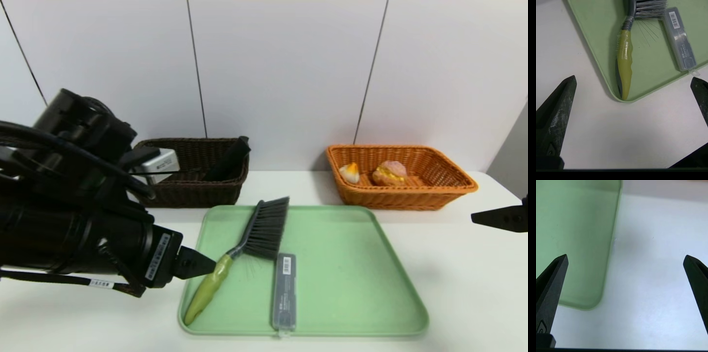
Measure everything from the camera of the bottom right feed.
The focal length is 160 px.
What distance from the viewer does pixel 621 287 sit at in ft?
0.94

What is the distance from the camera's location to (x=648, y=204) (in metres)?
0.29

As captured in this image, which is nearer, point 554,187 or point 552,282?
point 552,282

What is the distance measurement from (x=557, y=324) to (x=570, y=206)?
0.759ft

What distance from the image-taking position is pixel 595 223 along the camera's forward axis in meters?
0.29

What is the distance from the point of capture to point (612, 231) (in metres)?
0.29

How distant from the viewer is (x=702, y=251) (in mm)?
281

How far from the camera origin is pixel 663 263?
28.4cm

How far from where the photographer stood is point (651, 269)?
0.934ft

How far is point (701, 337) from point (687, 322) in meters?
0.04

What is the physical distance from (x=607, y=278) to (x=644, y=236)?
0.10 meters

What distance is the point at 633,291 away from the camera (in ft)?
0.94

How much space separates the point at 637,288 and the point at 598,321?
96 mm

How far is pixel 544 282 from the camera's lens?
3.46 inches

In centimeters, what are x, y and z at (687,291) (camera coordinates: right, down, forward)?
(11.5, 4.6, 28.0)

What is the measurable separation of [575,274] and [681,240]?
0.674 ft

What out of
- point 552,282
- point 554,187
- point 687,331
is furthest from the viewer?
point 554,187

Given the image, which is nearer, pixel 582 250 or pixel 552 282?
pixel 552 282

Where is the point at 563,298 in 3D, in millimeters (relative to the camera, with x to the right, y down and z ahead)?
(-113, 62, 291)

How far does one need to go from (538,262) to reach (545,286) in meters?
0.25

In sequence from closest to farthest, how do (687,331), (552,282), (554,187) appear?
(552,282)
(687,331)
(554,187)

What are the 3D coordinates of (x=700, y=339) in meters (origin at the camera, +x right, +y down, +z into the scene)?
(0.136, 0.128, 0.276)
